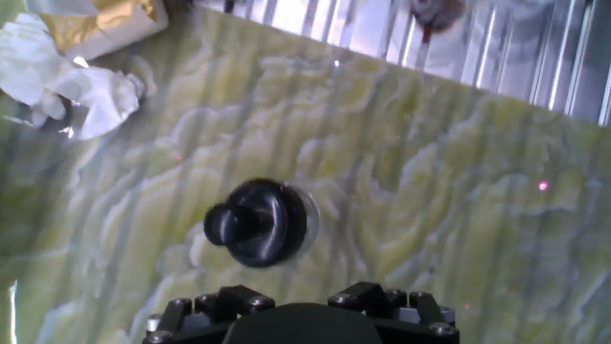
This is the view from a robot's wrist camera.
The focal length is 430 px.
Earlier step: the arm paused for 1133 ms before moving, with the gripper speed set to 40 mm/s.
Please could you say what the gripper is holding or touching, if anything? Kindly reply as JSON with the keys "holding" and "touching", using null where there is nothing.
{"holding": null, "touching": null}
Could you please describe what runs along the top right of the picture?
A shiny, ribbed metallic surface
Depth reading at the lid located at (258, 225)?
29.6 centimeters
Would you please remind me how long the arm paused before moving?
1133 ms
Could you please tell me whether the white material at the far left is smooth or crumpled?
Crumpled
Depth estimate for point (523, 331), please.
43.6 centimeters
